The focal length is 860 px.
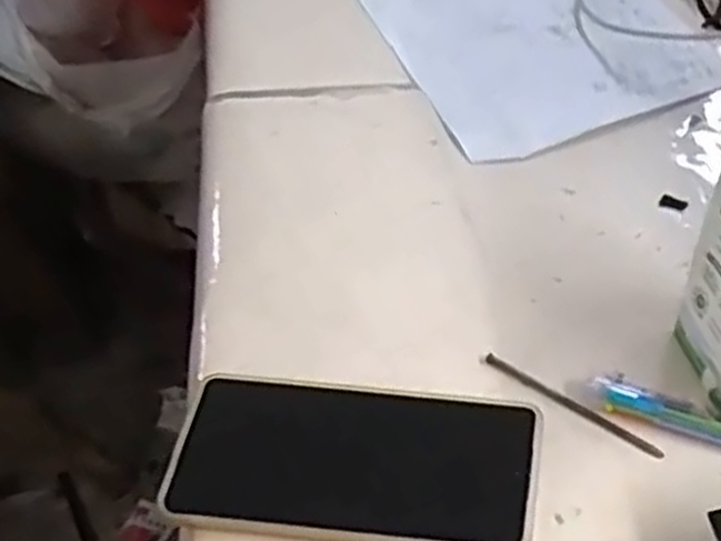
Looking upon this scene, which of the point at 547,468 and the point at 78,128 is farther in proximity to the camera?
the point at 78,128

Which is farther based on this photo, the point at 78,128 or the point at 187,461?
the point at 78,128

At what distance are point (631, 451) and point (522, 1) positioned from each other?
1.147ft

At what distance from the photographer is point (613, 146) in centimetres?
50.9

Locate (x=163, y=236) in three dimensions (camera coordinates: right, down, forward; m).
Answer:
(-0.251, -0.040, 1.199)

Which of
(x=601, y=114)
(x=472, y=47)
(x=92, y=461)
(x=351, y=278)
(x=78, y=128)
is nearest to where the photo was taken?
(x=351, y=278)

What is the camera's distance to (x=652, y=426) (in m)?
0.38

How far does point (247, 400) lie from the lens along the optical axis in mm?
416

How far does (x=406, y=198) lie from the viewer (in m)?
0.49

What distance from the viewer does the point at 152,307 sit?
4.199ft

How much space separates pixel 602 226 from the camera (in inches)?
18.64

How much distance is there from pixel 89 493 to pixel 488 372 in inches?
35.44

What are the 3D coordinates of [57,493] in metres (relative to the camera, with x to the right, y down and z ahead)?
(-0.400, 0.302, 1.204)

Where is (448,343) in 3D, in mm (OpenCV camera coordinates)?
(44, 37, 430)

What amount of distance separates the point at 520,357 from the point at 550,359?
0.050 ft

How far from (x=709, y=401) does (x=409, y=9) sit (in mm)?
353

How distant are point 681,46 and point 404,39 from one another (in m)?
0.18

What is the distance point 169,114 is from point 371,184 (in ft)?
2.03

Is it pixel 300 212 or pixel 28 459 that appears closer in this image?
pixel 300 212

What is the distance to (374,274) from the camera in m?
0.46

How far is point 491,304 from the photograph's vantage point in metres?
0.45

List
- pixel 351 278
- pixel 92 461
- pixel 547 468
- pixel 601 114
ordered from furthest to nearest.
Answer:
1. pixel 92 461
2. pixel 601 114
3. pixel 351 278
4. pixel 547 468

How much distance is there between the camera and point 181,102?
1.06 meters
